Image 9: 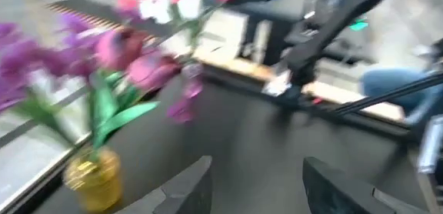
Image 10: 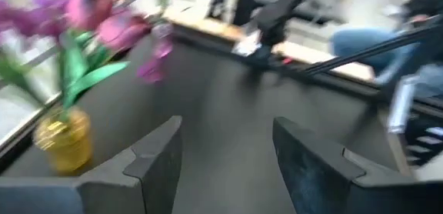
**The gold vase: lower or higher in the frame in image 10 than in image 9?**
higher

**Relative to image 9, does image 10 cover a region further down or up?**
down

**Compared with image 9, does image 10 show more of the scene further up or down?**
down

